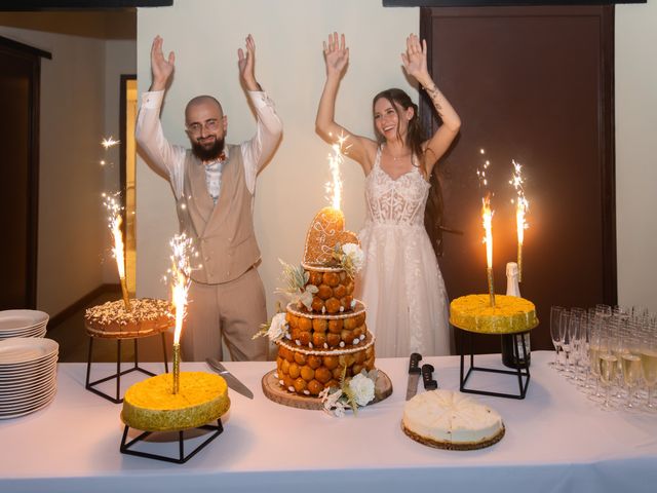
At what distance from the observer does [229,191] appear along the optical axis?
10.8 feet

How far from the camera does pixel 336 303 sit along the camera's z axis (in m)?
1.72

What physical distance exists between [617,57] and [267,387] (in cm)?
322

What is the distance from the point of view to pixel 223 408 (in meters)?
1.42

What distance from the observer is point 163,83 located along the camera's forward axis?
10.6ft

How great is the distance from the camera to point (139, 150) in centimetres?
363

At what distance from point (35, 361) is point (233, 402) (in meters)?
0.55

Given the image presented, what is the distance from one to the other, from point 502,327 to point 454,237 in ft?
6.72

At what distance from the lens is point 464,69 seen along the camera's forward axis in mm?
3633

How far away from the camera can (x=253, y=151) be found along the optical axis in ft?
11.2

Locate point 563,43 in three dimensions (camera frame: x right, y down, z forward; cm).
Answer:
(148, -128, 364)

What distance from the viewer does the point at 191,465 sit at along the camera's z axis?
134cm

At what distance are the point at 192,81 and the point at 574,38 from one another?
243 cm

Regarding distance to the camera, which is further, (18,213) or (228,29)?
(18,213)

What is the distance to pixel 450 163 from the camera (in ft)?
12.0

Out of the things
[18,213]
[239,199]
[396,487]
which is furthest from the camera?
[18,213]

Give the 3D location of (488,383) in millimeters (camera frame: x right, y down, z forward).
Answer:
(513, 441, 1854)

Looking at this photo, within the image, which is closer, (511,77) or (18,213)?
(511,77)

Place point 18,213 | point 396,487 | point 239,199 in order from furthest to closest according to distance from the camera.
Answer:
point 18,213
point 239,199
point 396,487

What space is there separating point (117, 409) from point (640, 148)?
348 centimetres

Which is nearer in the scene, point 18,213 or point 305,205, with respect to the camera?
point 305,205

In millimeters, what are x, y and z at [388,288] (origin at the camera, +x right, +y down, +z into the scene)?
(339, 235, 3256)

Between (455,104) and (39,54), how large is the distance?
375cm
